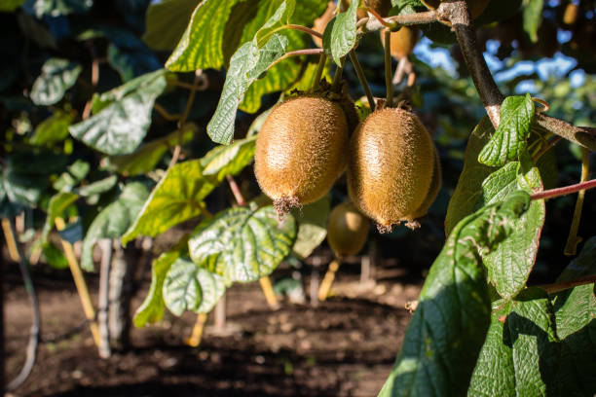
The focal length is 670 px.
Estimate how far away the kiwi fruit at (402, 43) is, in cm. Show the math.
Endpoints: (380, 36), (419, 36)
True span: about 2.9 cm
Span in pixels = 419 - 380 = 39 px
Distance = focal length * true span / span in pixels = 670 * 2.9 / 39 = 49.8 cm
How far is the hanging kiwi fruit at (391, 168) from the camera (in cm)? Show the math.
Endpoints: (387, 106), (387, 231)
True span: about 6.7 cm
Span in pixels = 231 - 106 = 125 px
Distance = focal length * true span / span in pixels = 670 * 6.7 / 125 = 35.9 cm
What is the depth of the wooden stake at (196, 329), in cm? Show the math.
Endpoints: (205, 313), (191, 347)
True span: about 10.0 cm
Span in pixels = sqrt((205 - 191)^2 + (347 - 313)^2) = 37 px
Distance = focal length * true span / span in pixels = 670 * 10.0 / 37 = 181.1 cm
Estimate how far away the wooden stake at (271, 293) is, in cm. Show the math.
Endpoints: (263, 277), (276, 310)
True span: about 12.9 cm
Span in pixels = sqrt((276 - 263)^2 + (310 - 277)^2) = 35 px
Distance = focal length * true span / span in pixels = 670 * 12.9 / 35 = 246.9 cm
